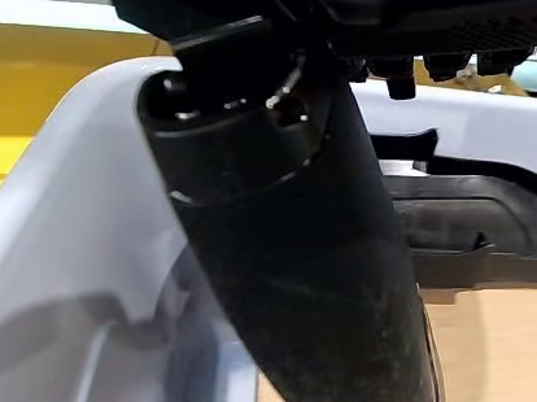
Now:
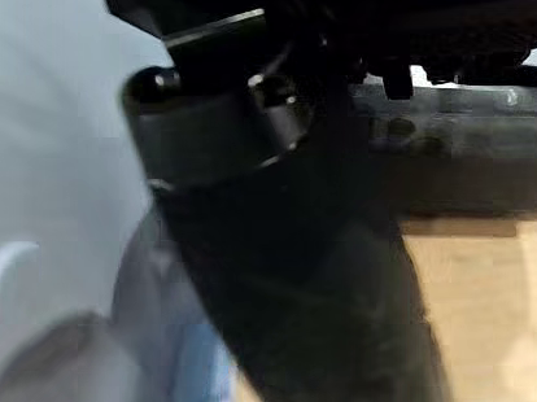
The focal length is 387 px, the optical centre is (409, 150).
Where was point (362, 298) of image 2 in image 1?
on the gripper
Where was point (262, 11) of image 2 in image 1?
on the gripper
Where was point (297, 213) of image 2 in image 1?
on the gripper
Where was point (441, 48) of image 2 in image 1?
on the gripper
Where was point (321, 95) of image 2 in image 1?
on the gripper
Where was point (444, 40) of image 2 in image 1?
on the gripper
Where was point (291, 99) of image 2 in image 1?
on the gripper
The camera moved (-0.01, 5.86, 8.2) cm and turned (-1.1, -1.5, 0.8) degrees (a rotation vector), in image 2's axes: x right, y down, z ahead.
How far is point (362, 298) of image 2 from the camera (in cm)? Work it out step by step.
Match in image 1: it moves with the camera, so can't triangulate
Depth by eye ≈ 6.8 cm
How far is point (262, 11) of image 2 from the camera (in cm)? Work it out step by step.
Match in image 1: it moves with the camera, so can't triangulate
Depth by eye ≈ 5.7 cm
